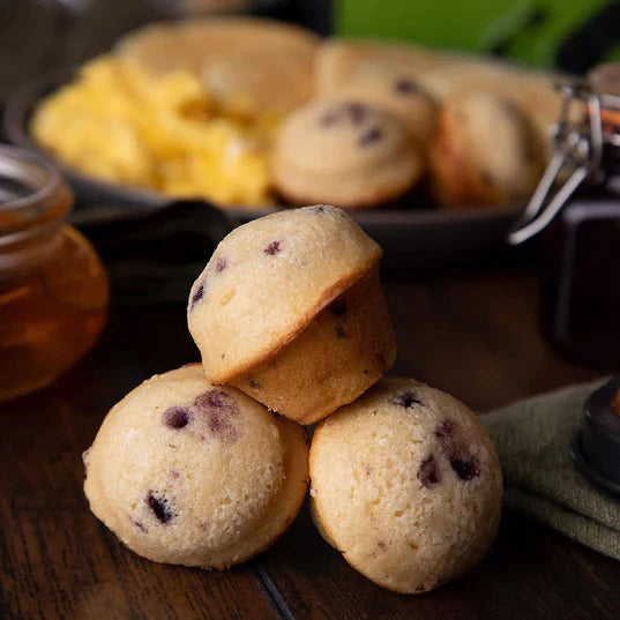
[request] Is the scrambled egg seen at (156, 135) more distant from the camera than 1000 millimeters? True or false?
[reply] false
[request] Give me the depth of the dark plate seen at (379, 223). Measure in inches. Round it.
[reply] 20 inches
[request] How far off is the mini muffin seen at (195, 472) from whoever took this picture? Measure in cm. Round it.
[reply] 34 centimeters
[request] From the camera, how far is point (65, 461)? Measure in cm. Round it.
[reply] 40 centimeters
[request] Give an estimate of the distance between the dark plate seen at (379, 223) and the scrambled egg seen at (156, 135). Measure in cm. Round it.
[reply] 14 centimeters
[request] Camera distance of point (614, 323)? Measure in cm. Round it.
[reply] 47 centimeters
